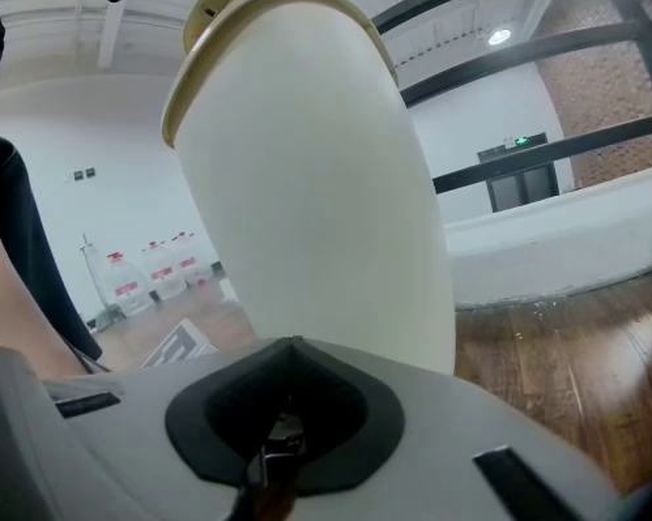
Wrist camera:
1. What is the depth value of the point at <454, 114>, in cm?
Estimated at 378.9 cm.
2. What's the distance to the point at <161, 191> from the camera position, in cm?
About 163.3 cm from the camera.
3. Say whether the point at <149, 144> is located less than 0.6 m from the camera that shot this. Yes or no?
No.
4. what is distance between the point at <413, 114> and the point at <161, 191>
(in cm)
Approximately 584.5 cm.
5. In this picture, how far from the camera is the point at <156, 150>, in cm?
Estimated at 155.4 cm.
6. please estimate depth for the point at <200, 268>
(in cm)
The point at <200, 268> sits about 183.1 cm away.
